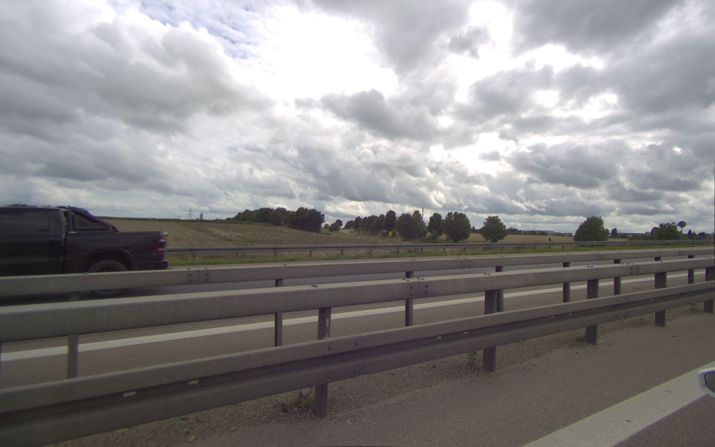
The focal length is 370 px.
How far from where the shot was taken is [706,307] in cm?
692

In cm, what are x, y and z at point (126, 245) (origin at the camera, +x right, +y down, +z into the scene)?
(-525, 42, 825)

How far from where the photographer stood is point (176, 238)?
8844 mm

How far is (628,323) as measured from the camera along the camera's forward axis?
19.0 feet

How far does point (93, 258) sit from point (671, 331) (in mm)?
10667

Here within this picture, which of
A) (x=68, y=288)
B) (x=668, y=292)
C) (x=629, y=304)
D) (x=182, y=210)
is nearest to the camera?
(x=68, y=288)

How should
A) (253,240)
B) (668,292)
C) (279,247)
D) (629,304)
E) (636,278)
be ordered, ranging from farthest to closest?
1. (279,247)
2. (636,278)
3. (253,240)
4. (668,292)
5. (629,304)

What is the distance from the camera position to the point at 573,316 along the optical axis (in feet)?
13.8

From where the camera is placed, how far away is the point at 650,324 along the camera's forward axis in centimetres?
579

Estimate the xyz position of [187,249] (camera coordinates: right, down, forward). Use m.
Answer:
(-4.19, 0.54, 8.92)

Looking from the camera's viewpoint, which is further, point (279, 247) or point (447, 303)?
point (279, 247)

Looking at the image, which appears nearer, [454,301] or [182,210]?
[454,301]

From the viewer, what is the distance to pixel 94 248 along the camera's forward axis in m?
7.95

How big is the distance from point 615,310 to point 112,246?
9435 millimetres

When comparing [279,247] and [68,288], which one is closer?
[68,288]

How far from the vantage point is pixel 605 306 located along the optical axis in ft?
15.0

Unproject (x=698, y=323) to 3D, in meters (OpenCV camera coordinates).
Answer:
(5.38, 1.49, 5.84)

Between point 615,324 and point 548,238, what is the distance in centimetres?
2814

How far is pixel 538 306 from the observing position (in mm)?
6878

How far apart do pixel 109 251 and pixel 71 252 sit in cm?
66

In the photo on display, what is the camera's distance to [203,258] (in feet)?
29.9

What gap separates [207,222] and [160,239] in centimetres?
111

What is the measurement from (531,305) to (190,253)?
7.66m
